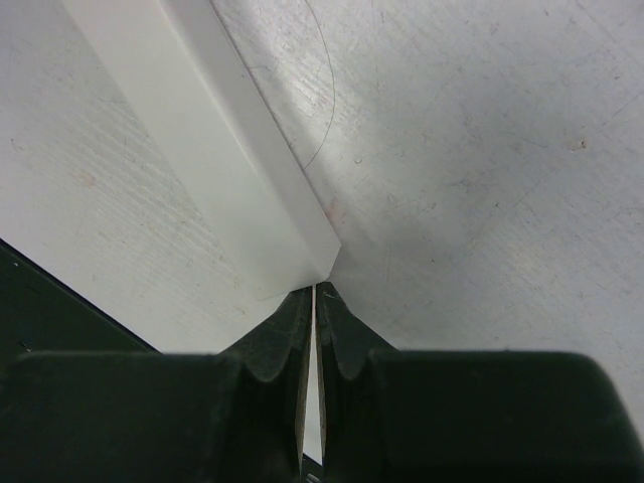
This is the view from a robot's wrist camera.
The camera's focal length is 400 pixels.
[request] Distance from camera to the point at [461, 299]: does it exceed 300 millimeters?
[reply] No.
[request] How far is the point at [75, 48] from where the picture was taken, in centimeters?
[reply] Roughly 13.3 centimeters.
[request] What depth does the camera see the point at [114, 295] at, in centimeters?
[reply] Roughly 19.0 centimeters.
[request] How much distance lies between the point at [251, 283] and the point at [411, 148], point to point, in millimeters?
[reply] Roughly 67 millimeters.
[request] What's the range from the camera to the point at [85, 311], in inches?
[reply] Roughly 8.0 inches.
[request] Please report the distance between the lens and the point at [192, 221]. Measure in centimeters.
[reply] Roughly 15.7 centimeters.
